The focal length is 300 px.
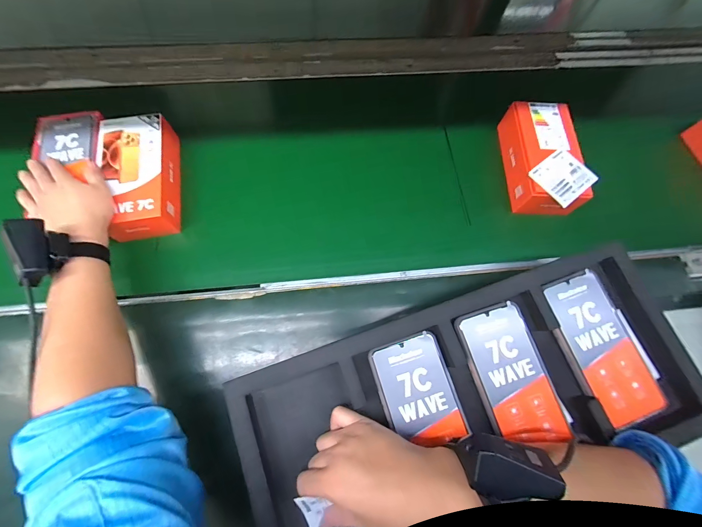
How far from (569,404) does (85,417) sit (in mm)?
475

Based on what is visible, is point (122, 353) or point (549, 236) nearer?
point (122, 353)

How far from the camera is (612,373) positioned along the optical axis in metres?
0.331

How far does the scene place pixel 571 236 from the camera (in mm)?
422

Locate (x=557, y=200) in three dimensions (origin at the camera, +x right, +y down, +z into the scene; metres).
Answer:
(0.301, -0.091, 0.435)

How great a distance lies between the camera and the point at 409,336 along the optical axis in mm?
336

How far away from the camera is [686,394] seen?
324 mm

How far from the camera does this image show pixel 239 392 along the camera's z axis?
30.6cm

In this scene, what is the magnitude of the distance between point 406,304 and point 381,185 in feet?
1.063

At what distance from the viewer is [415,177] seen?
1.972 ft

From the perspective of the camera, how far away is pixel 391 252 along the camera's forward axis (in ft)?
2.210

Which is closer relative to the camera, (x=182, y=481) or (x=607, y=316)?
(x=182, y=481)

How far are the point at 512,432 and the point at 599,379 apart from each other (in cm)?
11.7

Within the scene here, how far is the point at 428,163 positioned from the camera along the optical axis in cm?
57.5

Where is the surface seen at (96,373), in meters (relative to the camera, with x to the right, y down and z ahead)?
(-0.261, 0.113, 0.307)

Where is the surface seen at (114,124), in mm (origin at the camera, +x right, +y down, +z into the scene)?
(-360, -211, 455)

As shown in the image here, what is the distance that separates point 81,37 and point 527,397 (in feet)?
4.622

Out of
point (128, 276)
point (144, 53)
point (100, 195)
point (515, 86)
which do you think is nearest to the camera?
point (100, 195)

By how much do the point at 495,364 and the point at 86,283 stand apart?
1.515 ft

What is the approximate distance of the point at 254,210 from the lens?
740mm

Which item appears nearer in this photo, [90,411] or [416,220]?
[90,411]

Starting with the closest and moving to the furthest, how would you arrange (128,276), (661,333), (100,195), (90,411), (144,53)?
(90,411)
(661,333)
(100,195)
(128,276)
(144,53)

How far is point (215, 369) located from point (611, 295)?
1.673 ft
